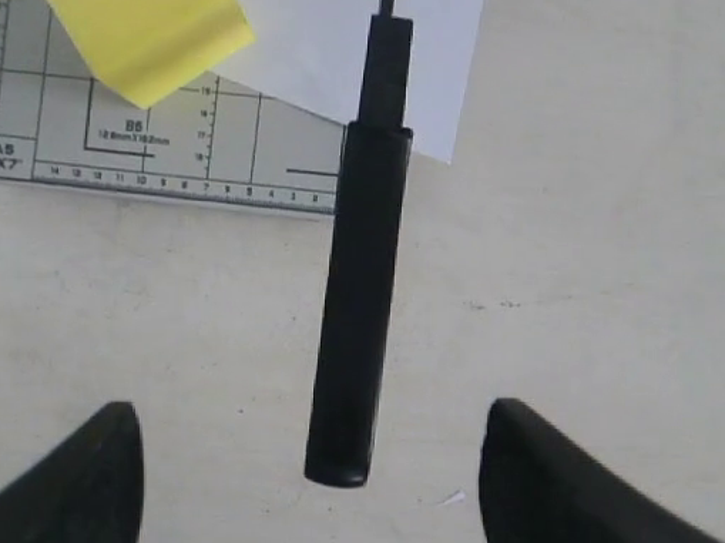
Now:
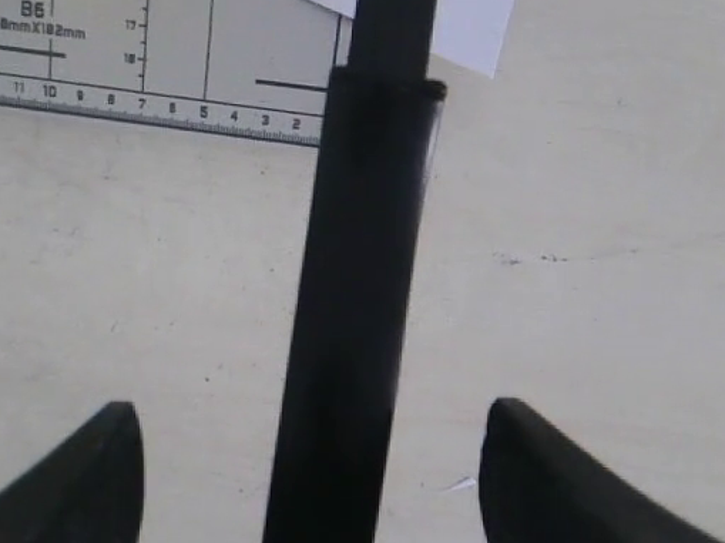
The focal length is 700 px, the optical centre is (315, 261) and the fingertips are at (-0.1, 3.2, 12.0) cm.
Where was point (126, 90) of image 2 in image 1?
[195, 178]
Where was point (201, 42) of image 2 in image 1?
[249, 145]
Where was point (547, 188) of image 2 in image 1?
[500, 250]
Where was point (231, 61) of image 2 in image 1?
[270, 158]
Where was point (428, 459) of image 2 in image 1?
[424, 476]
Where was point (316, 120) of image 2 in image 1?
[330, 196]
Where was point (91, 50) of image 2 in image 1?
[173, 152]
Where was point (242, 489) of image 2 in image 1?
[269, 509]
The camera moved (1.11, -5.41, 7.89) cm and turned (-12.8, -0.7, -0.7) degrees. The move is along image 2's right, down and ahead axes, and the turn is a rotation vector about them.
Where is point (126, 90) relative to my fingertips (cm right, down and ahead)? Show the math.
In image 1: (195, 178)
Lens distortion: small
Corrected for the turn = (195, 178) rotated by (12.8, 0.7, 0.7) degrees = (200, 11)
Disparity in y = 11 - 90 = -79 px
Pixels from centre = 11 - 261 = -250 px
Depth = (focal length * move down - pixels from centre * move ahead) / disparity = (700 * (-5.41) - (-250) * 7.89) / (-79) = (-3787 - (-1972.5)) / (-79) = -1814.5 / (-79) = 23.0 cm
Right of the camera = (x - centre x) * depth / focal length = (126 - 315) * 23.0 / 700 = -6.2 cm
Down from the camera = (y - centre y) * depth / focal length = (90 - 261) * 23.0 / 700 = -5.6 cm
From the fingertips = (right, down, depth) - fingertips = (-6.2, -5.6, 23.0) - (-0.1, 3.2, 12.0) = (-6.1, -8.8, 11.0) cm
Would the fingertips close on that exact spot? no
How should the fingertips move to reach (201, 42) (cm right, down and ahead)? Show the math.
In image 1: (249, 145)
Lens distortion: small
Corrected for the turn = (249, 145) rotated by (12.8, 0.7, 0.7) degrees = (256, -25)
Disparity in y = -25 - 42 = -67 px
Pixels from centre = -25 - 261 = -286 px
Depth = (focal length * move down - pixels from centre * move ahead) / disparity = (700 * (-5.41) - (-286) * 7.89) / (-67) = (-3787 - (-2256.54)) / (-67) = -1530.46 / (-67) = 22.8 cm
Right of the camera = (x - centre x) * depth / focal length = (201 - 315) * 22.8 / 700 = -3.7 cm
Down from the camera = (y - centre y) * depth / focal length = (42 - 261) * 22.8 / 700 = -7.1 cm
From the fingertips = (right, down, depth) - fingertips = (-3.7, -7.1, 22.8) - (-0.1, 3.2, 12.0) = (-3.6, -10.3, 10.8) cm
Would the fingertips close on that exact spot? no
